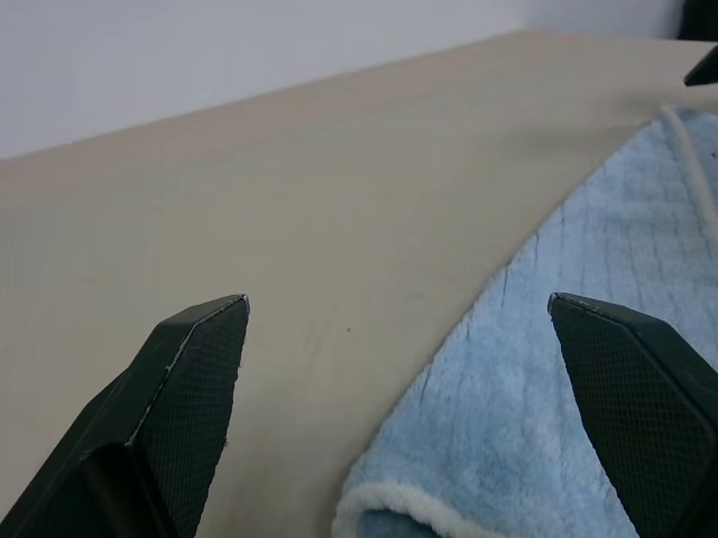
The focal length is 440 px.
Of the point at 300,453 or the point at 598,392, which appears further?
the point at 300,453

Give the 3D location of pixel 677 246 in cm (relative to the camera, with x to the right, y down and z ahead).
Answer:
(17.0, -1.3, 23.3)

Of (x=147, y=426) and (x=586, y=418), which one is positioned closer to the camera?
(x=147, y=426)

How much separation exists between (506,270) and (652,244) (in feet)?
0.270

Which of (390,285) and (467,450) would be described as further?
(390,285)

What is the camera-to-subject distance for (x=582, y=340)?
0.088 m

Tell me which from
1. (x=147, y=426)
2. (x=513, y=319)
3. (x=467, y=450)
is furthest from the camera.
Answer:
(x=513, y=319)

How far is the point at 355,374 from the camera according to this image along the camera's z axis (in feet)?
0.639

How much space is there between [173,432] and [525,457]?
12.1 centimetres

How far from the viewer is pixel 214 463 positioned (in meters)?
0.081

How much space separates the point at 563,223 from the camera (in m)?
0.266

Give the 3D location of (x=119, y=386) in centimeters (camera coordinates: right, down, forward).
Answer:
(-3.6, 1.7, 6.5)

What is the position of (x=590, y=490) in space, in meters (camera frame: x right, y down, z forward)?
(0.072, 0.068, 0.135)

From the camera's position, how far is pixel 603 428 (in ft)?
0.267

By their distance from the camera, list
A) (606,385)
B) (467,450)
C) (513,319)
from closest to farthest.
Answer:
(606,385)
(467,450)
(513,319)

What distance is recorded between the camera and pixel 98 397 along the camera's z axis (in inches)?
2.53

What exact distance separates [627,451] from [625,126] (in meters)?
0.414

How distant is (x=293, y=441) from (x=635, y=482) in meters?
0.124

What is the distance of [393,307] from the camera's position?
229 mm

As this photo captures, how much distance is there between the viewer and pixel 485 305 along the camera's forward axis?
21.0 cm

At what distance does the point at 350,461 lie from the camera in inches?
6.26

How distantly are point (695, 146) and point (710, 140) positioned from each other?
0.025 m

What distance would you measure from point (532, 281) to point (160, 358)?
19.2 centimetres
